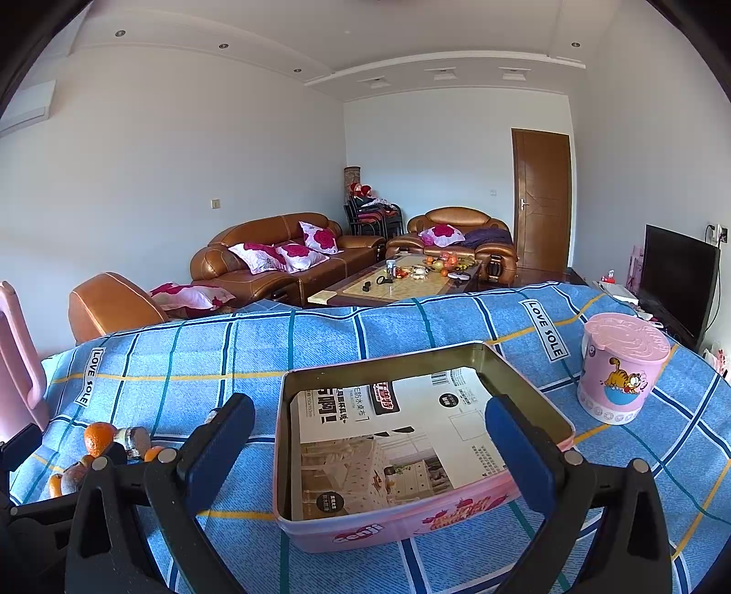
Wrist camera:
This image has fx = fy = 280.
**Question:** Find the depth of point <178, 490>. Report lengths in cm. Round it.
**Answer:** 5 centimetres.

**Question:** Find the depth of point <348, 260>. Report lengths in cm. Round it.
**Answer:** 275 centimetres.

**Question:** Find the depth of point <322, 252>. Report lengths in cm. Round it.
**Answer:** 286 centimetres.

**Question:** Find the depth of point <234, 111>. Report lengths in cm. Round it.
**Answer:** 213 centimetres.

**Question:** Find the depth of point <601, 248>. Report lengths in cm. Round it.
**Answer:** 233 centimetres.

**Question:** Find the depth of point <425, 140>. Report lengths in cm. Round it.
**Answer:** 358 centimetres.

